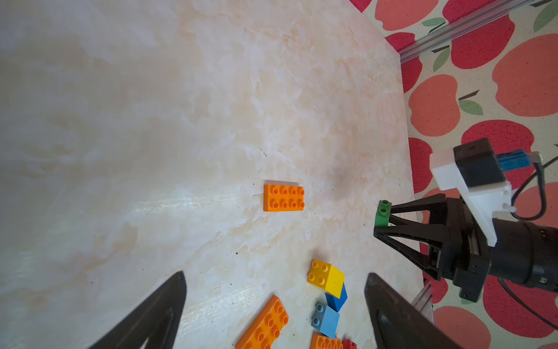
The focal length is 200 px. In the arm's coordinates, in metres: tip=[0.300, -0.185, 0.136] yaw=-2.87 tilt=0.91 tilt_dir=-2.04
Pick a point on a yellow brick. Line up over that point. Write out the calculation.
Yellow brick: pixel (326, 278)
Spot straight below the gripper: (192, 243)
Error right in the picture ≈ 0.170 m
Error up in the picture ≈ -0.061 m
Picture right, in the arm's axes = (cos(yaw), sin(yaw)) = (cos(-2.87), sin(-2.87)) = (-0.963, -0.268)
Picture up, in the arm's axes = (-sin(yaw), cos(yaw)) = (0.268, -0.963)
Move = error right * picture right + error up * picture up = 0.170 * (-0.963, -0.268) + (-0.061) * (0.268, -0.963) = (-0.180, 0.013) m
Goal = tip + move = (0.300, -0.185) + (-0.180, 0.013) = (0.120, -0.172) m
Length of the move = sqrt((-0.180)^2 + 0.013^2) = 0.180 m
Lined up already (within 0.02 m)? 0.180 >= 0.02, so no
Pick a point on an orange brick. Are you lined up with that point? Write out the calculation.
Orange brick: pixel (283, 198)
Spot straight below the gripper: (192, 243)
Error right in the picture ≈ 0.111 m
Error up in the picture ≈ 0.041 m
Picture right, in the arm's axes = (cos(yaw), sin(yaw)) = (cos(-2.87), sin(-2.87)) = (-0.963, -0.268)
Picture up, in the arm's axes = (-sin(yaw), cos(yaw)) = (0.268, -0.963)
Move = error right * picture right + error up * picture up = 0.111 * (-0.963, -0.268) + 0.041 * (0.268, -0.963) = (-0.096, -0.069) m
Goal = tip + move = (0.300, -0.185) + (-0.096, -0.069) = (0.204, -0.254) m
Length of the move = sqrt((-0.096)^2 + (-0.069)^2) = 0.118 m
Lined up (within 0.02 m)? 0.118 >= 0.02, so no
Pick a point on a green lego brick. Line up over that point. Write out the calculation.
Green lego brick: pixel (384, 205)
Spot straight below the gripper: (192, 243)
Error right in the picture ≈ 0.216 m
Error up in the picture ≈ 0.030 m
Picture right, in the arm's axes = (cos(yaw), sin(yaw)) = (cos(-2.87), sin(-2.87)) = (-0.963, -0.268)
Picture up, in the arm's axes = (-sin(yaw), cos(yaw)) = (0.268, -0.963)
Move = error right * picture right + error up * picture up = 0.216 * (-0.963, -0.268) + 0.030 * (0.268, -0.963) = (-0.200, -0.087) m
Goal = tip + move = (0.300, -0.185) + (-0.200, -0.087) = (0.100, -0.272) m
Length of the move = sqrt((-0.200)^2 + (-0.087)^2) = 0.218 m
Lined up already (within 0.02 m)? 0.218 >= 0.02, so no
